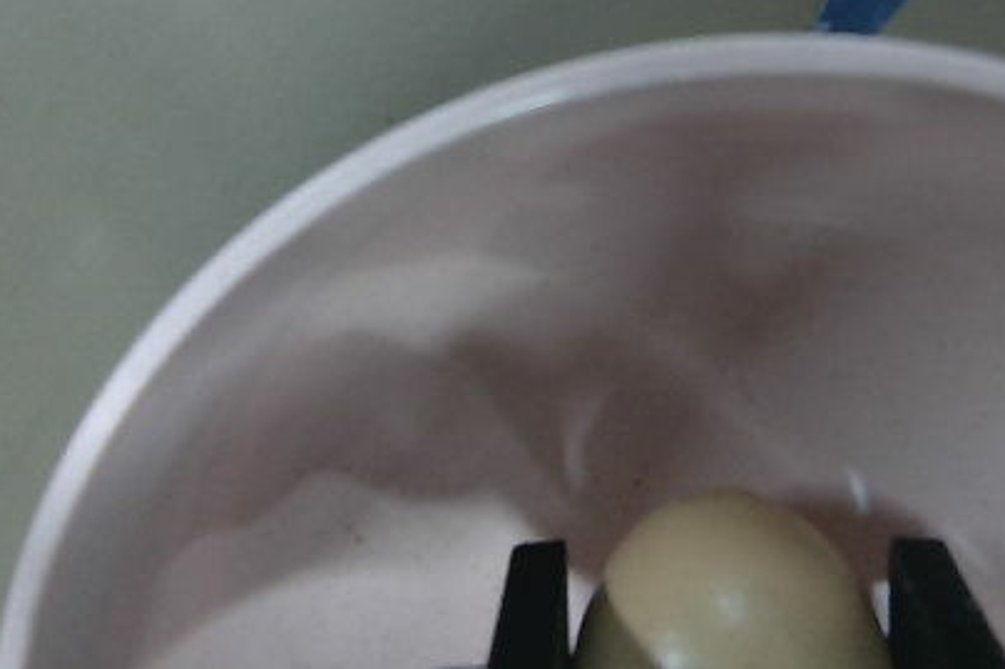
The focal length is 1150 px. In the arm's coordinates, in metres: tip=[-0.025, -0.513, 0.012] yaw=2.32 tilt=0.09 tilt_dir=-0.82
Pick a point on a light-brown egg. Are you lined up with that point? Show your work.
Light-brown egg: pixel (735, 657)
Going straight down, the gripper lands at: (725, 613)
Error right in the image ≈ 0.002 m
Error up in the image ≈ 0.008 m, ignoring height (the point only appears below the landing spot because of the viewpoint)
Image right, in the arm's axes = (cos(yaw), sin(yaw)) = (cos(2.32), sin(2.32)) = (-0.681, 0.732)
Image up, in the arm's axes = (-sin(yaw), cos(yaw)) = (-0.732, -0.681)
Move = error right × image right + error up × image up = 0.002 × (-0.681, 0.732) + 0.008 × (-0.732, -0.681) = (-0.007, -0.004) m
Target = tip + move = (-0.025, -0.513) + (-0.007, -0.004) = (-0.032, -0.517) m
Distance to move = √((-0.007)² + (-0.004)²) = 0.008 m
Lined up (within 0.02 m)? 0.008 < 0.02, so yes
